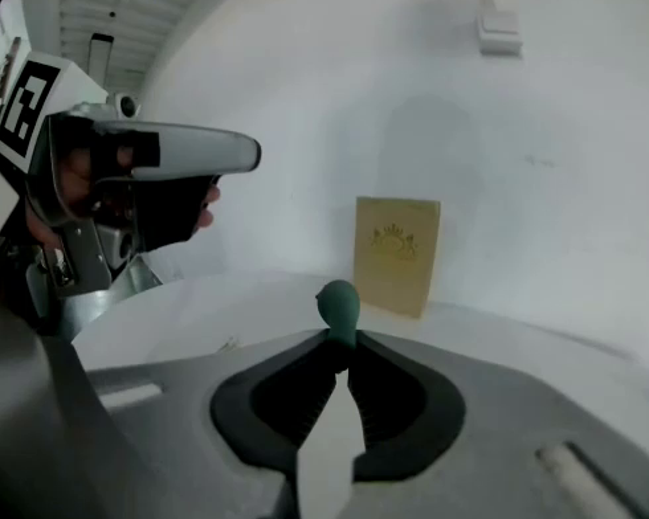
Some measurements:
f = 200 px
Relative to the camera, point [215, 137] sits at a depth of 9.2cm.
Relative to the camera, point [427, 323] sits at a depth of 34.9cm.
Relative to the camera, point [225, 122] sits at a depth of 62.1cm.
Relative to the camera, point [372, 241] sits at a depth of 38.0cm.
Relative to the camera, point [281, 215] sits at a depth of 59.1cm.
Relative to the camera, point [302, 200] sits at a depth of 53.1cm.
